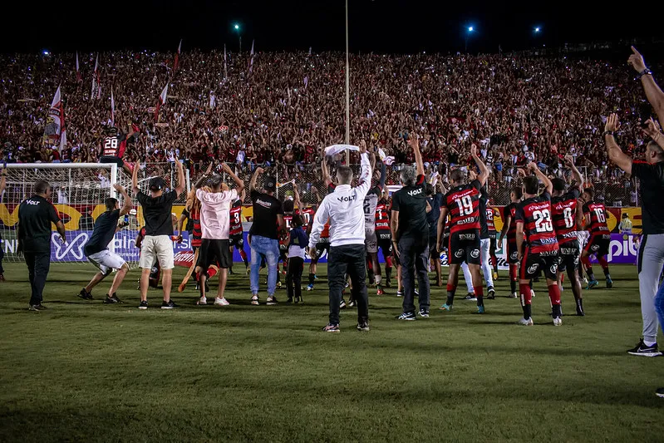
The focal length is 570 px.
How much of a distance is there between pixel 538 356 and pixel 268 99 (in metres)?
29.8

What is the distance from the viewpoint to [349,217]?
7680mm

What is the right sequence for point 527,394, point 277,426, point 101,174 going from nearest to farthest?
point 277,426
point 527,394
point 101,174

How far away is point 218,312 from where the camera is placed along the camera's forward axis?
9703mm

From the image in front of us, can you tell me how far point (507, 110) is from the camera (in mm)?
33562

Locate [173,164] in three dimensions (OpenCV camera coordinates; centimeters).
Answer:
(-608, -220, 2195)

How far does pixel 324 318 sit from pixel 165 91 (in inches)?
913

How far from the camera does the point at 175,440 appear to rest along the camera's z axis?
3.69m

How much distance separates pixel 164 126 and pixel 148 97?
19.6ft

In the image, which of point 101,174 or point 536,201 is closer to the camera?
point 536,201

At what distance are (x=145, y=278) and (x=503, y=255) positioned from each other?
13.3 meters

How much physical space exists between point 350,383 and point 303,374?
1.77ft

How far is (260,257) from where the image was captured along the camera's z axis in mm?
10945

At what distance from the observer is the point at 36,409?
4324 mm

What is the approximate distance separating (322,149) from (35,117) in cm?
1721

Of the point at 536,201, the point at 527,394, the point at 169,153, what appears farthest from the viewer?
the point at 169,153

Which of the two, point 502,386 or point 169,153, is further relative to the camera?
point 169,153

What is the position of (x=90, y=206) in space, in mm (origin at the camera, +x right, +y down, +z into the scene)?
(-8672, -538, 20609)

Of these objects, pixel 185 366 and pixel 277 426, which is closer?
pixel 277 426

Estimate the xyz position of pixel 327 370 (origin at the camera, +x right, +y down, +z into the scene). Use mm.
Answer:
(-40, 1440, 5543)

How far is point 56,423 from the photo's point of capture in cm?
402

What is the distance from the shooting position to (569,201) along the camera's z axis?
9.45 metres

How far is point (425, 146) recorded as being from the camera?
27.9m
